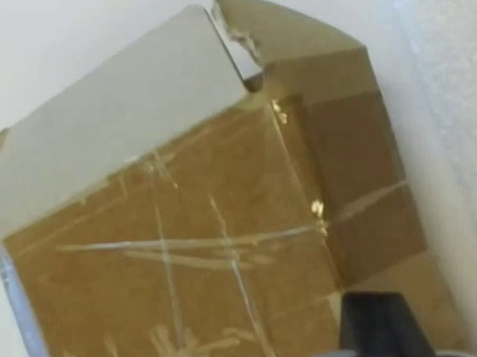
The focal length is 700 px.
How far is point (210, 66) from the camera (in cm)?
18.3
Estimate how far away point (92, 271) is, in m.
0.207
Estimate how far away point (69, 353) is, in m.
0.215
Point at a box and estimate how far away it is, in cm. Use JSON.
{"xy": [198, 207], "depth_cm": 18.6}
